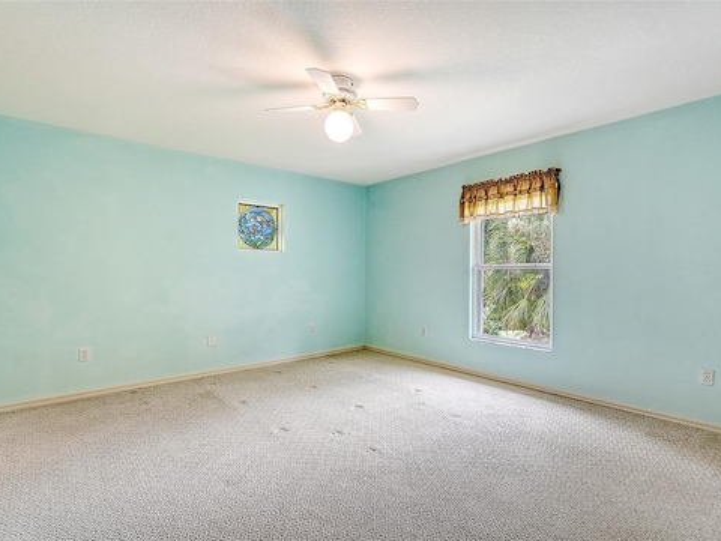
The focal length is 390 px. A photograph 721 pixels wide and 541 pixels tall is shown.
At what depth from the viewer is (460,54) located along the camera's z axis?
7.27 feet

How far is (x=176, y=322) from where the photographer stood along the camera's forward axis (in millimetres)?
4133

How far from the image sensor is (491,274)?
14.0ft

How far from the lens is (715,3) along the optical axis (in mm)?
1752

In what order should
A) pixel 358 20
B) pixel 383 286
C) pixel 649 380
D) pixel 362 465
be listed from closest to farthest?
pixel 358 20 < pixel 362 465 < pixel 649 380 < pixel 383 286

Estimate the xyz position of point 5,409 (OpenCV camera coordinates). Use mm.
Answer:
(-2834, 1111, 3282)

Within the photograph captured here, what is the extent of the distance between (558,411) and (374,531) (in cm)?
208

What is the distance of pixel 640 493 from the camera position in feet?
6.41

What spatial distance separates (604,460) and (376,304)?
351 cm

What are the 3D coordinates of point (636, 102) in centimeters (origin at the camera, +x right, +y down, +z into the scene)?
(202, -123, 280)

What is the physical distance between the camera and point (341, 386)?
3851 millimetres

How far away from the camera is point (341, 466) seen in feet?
7.51

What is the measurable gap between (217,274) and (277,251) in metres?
0.77

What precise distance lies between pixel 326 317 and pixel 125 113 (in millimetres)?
3148

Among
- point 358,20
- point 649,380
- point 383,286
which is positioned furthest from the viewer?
point 383,286

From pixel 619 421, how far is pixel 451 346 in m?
1.89

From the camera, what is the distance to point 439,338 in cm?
467

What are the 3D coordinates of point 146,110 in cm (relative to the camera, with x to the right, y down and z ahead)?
(-164, -123, 312)

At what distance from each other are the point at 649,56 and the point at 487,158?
2011 millimetres

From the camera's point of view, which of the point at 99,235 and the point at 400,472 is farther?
the point at 99,235

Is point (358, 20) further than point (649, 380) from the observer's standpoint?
No

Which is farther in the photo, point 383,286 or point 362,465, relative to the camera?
point 383,286

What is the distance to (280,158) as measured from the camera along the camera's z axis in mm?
4367
